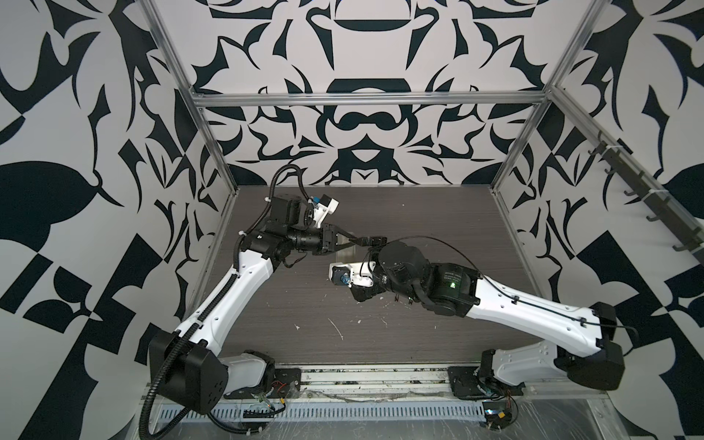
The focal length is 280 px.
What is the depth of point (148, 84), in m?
0.776
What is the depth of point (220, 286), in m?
0.473
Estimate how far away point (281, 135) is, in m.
1.086
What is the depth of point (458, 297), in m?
0.445
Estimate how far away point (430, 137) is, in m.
1.094
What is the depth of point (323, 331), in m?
0.850
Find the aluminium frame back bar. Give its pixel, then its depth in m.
(363, 99), 0.957 m
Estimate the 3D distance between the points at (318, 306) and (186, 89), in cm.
83.1
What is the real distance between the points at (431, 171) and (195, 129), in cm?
94.9
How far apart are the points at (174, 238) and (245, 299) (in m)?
0.550
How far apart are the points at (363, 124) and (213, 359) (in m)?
0.884
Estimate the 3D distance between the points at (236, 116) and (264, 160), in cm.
21.0
